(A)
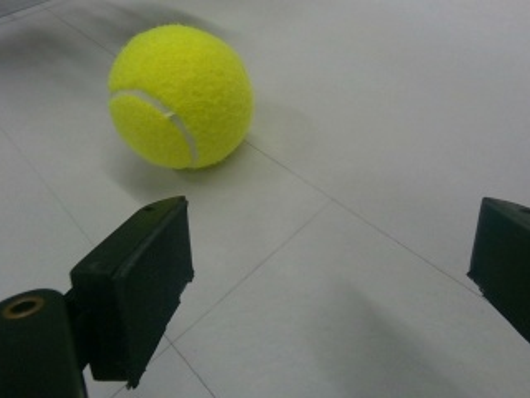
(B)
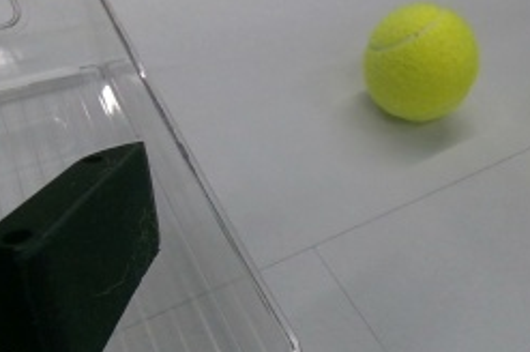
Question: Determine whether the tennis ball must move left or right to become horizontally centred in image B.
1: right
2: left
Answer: 2

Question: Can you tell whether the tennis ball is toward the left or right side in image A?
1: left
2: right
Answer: 1

